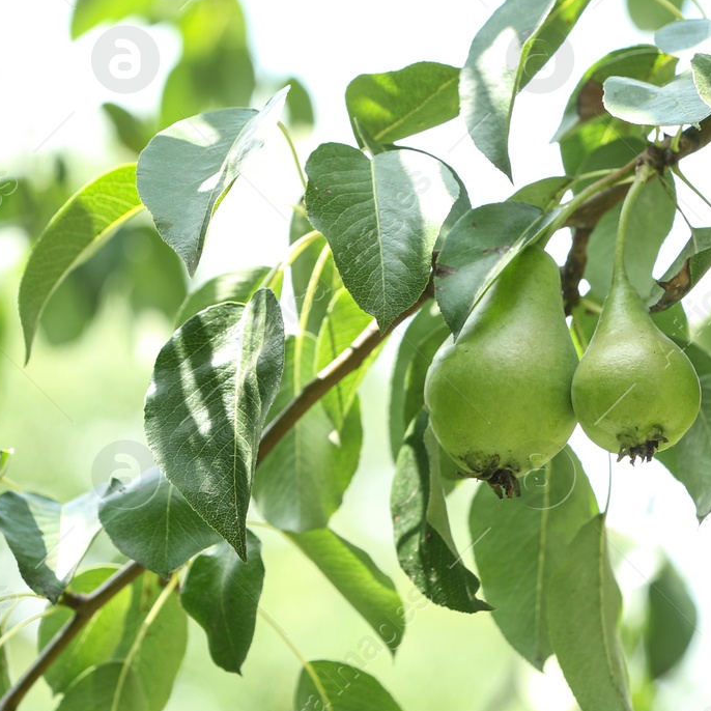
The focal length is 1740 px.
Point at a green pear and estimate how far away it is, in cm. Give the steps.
Position in the image: (632, 372)
Endpoints: (636, 182), (643, 458)
Apparent size = sqrt((643 - 636)**2 + (458 - 182)**2) = 276 px
Actual size ~ 7.0 cm
Distance from the camera = focal length * actual size / apparent size = 1740 * 7.0 / 276 = 44.1 cm
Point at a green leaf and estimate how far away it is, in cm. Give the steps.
Position in the image: (217, 406)
Endpoints: (203, 519), (230, 304)
Apparent size = sqrt((230 - 203)**2 + (519 - 304)**2) = 217 px
Actual size ~ 5.6 cm
Distance from the camera = focal length * actual size / apparent size = 1740 * 5.6 / 217 = 44.9 cm
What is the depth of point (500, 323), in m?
0.454
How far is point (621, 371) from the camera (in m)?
0.438
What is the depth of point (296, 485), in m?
0.578
